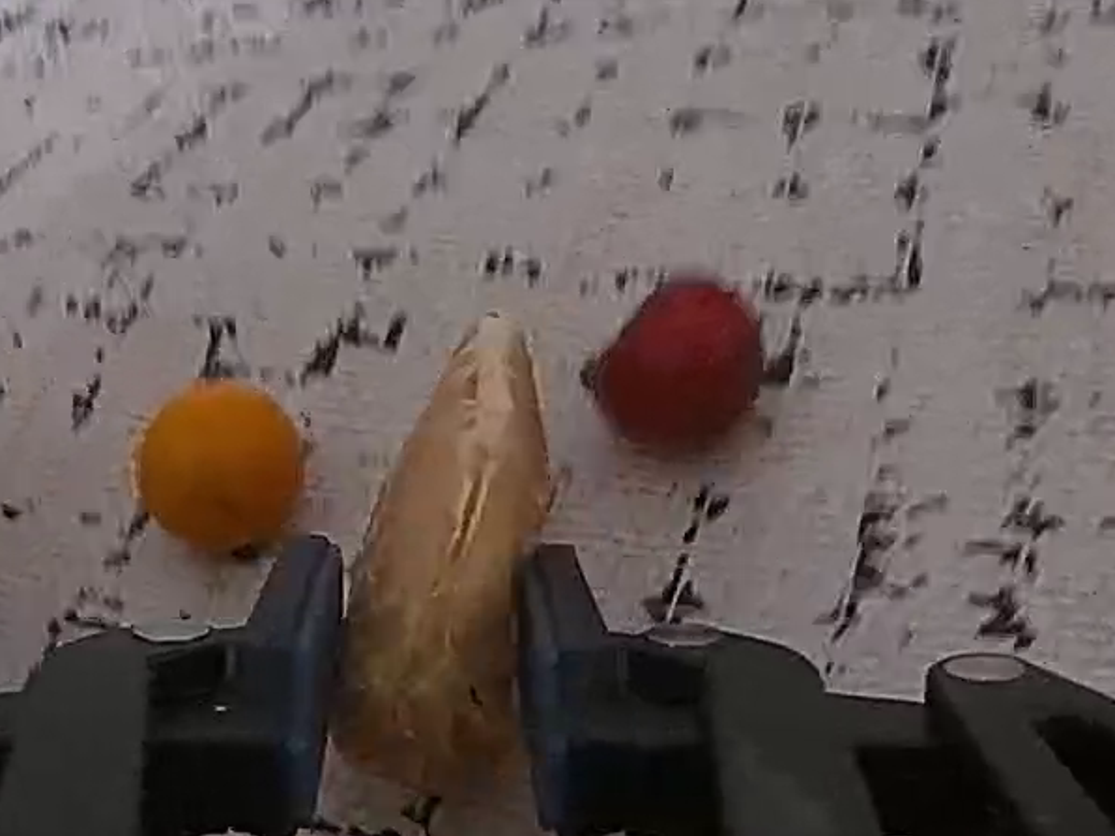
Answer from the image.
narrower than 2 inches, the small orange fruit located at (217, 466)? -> yes
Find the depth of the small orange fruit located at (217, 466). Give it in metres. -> Around 0.194 metres.
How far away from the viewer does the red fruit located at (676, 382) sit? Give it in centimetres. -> About 18.6 centimetres from the camera.
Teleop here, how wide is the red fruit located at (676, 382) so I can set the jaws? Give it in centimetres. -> Just about 2.5 centimetres.
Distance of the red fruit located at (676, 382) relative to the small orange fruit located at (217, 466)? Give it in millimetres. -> Roughly 65 millimetres.
